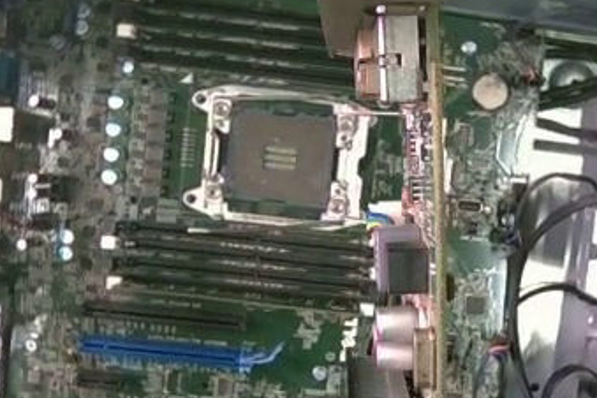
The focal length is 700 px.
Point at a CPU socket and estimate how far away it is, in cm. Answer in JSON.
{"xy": [282, 148], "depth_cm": 38.9}
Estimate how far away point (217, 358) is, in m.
0.395
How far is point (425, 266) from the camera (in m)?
0.129
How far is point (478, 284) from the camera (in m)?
0.403
